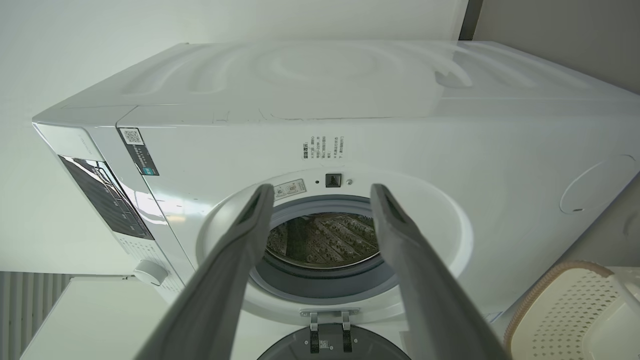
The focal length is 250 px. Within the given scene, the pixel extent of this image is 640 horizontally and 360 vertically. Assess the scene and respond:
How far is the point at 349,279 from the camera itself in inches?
23.52

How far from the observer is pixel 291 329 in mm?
613

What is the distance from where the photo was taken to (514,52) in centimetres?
56.7

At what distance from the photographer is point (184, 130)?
26.6 cm

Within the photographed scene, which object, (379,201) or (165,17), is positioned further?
(165,17)

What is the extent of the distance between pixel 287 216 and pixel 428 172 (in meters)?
0.212

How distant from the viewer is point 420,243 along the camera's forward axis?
7.7cm

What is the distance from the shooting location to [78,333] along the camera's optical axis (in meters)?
1.245

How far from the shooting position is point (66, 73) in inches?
29.51

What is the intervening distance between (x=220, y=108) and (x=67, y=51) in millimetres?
836

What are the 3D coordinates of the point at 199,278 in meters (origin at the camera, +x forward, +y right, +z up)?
(0.067, -0.033, -0.028)

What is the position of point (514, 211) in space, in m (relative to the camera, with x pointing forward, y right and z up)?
(0.366, 0.301, -0.053)

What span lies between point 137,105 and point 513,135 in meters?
0.457

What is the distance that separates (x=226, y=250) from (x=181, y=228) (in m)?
0.346

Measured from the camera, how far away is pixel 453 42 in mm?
691

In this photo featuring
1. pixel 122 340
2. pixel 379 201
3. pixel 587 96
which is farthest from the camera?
pixel 122 340

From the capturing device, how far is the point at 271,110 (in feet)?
0.936

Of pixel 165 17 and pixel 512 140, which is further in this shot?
pixel 165 17

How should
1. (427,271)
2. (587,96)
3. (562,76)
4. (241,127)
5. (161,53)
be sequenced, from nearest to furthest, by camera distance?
(427,271) → (241,127) → (587,96) → (562,76) → (161,53)

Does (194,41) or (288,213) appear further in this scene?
(194,41)

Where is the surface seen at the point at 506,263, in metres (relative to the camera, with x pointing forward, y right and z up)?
(0.458, 0.362, -0.167)

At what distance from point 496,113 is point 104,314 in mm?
1962

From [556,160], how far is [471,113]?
0.150m
